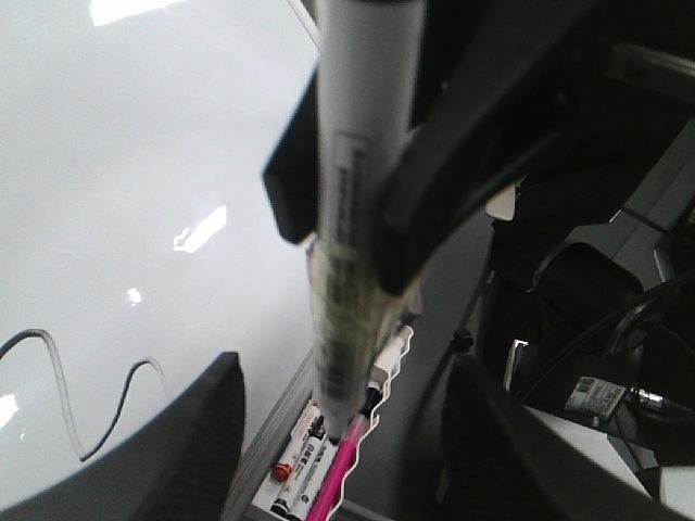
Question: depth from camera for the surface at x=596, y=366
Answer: approx. 47.0 centimeters

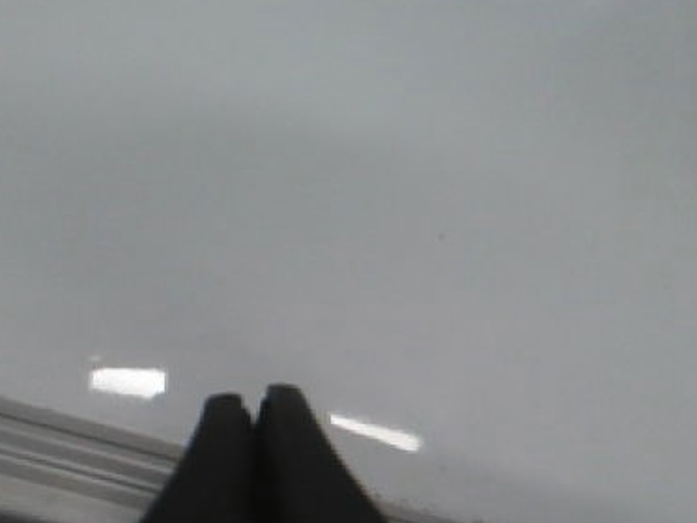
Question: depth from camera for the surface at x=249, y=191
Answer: approx. 21.4 centimeters

